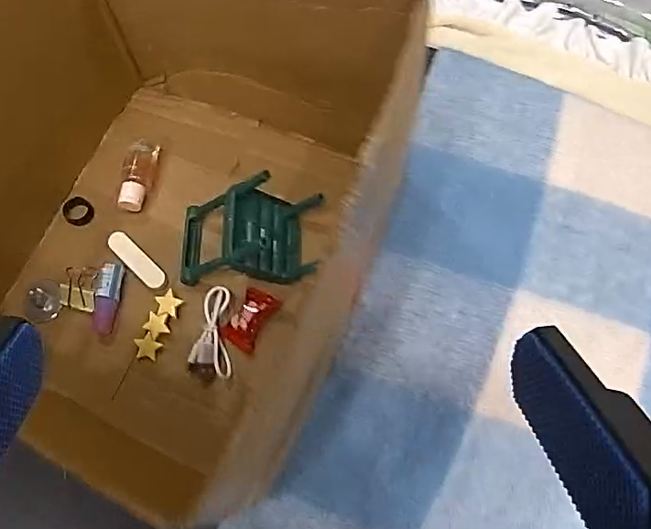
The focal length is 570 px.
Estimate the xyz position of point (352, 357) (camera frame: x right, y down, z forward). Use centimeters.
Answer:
(2.1, 7.0, 42.1)

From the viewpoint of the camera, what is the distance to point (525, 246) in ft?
1.456

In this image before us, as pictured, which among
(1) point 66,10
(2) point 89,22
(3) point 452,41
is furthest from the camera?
(3) point 452,41

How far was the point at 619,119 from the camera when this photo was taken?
1.567ft

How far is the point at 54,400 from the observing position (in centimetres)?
35.9

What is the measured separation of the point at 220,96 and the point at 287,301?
0.636ft

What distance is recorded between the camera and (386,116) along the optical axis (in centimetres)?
23.5

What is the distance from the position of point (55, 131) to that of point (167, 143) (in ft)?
0.337

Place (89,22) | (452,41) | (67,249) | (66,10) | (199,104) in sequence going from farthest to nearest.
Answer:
(452,41)
(199,104)
(67,249)
(89,22)
(66,10)

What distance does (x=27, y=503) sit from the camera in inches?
15.32

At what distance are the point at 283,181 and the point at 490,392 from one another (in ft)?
0.775

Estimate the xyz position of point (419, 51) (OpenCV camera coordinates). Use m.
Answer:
(0.052, -0.111, 0.282)

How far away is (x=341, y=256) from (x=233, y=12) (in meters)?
0.232

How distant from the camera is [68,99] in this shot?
0.413 m

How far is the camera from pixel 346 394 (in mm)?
412

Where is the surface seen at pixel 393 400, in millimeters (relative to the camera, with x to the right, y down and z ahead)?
(51, 102, 409)

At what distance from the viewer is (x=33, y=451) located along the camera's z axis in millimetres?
404

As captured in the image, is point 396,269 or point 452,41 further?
point 452,41

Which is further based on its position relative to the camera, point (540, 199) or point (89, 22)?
point (540, 199)

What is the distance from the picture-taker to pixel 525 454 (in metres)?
0.391

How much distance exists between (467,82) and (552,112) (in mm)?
86

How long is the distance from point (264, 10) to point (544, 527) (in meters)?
0.431

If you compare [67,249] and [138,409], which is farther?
[67,249]
